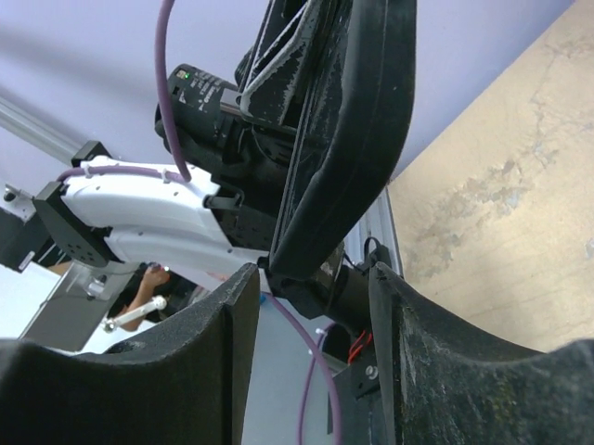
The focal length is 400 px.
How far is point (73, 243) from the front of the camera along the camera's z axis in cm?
45.2

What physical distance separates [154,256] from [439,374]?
42.9 centimetres

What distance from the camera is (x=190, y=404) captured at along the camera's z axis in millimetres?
69

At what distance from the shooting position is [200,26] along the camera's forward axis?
579 mm

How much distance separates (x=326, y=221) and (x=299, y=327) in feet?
1.123

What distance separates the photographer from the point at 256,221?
325 mm

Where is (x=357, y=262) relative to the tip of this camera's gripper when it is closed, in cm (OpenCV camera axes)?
(8.1, 4.0, 42.5)

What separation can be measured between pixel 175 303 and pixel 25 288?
1.711 metres

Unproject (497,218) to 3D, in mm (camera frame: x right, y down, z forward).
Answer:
(200, -4, 390)

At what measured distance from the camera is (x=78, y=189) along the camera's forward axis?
0.404 meters

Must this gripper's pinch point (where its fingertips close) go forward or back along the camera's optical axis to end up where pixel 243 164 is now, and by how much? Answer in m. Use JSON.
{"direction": "forward", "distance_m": 0.152}

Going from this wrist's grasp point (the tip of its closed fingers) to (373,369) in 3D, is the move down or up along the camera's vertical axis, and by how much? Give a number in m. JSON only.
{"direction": "down", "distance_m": 0.133}

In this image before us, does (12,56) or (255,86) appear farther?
(12,56)

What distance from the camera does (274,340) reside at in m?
0.674

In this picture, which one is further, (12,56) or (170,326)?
(12,56)

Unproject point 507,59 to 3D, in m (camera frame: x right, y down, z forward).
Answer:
(0.294, -0.227, 0.547)

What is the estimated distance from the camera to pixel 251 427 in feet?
1.886

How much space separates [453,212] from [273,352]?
0.369 m

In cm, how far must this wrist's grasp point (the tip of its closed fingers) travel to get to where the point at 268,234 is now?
18.3

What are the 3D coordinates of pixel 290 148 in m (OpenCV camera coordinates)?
(-0.004, -0.045, 0.250)

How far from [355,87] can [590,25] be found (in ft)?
1.702

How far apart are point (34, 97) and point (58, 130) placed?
0.057 m

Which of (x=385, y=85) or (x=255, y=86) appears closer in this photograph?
(x=385, y=85)

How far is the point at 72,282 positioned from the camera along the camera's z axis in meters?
1.189

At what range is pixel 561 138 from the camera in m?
0.374

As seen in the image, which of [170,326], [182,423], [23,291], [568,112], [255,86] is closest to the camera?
[182,423]

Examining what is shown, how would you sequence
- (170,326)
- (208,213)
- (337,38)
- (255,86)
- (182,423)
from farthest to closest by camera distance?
(208,213)
(255,86)
(337,38)
(170,326)
(182,423)
